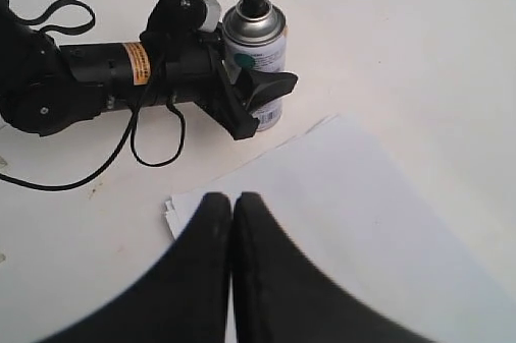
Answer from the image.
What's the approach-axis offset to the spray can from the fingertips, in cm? 34.4 cm
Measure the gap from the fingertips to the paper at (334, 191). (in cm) 38.7 cm
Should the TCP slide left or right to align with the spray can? right
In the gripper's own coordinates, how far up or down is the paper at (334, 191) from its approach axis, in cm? down 16.7 cm
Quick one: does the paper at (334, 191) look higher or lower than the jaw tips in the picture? higher
